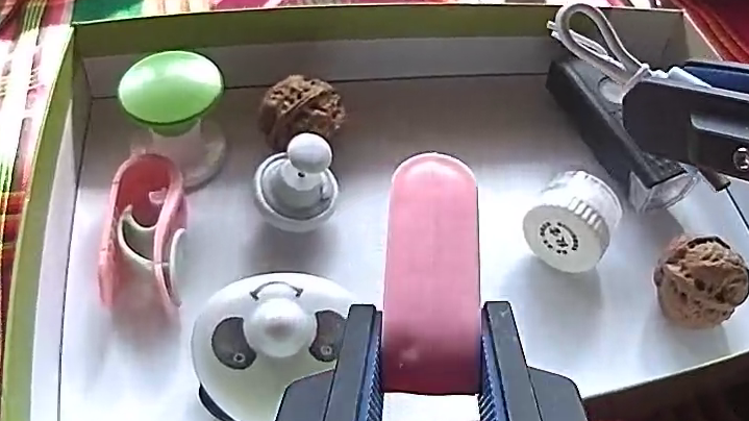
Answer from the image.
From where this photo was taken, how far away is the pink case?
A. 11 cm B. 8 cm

A

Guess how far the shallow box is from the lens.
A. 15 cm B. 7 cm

A

